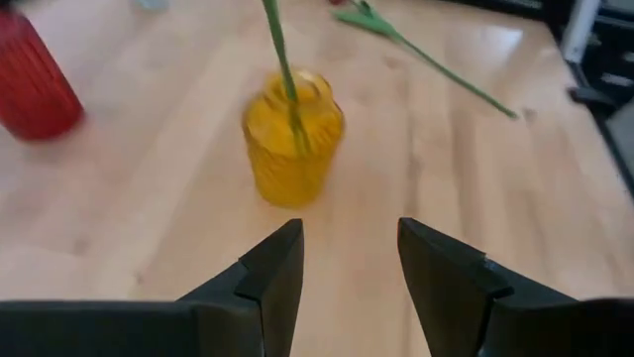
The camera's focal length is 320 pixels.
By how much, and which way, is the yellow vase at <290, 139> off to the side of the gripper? 2.9 cm to the left
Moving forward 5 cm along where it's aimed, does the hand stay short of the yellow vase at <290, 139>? yep
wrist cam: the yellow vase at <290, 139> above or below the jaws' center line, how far 1.1 cm up
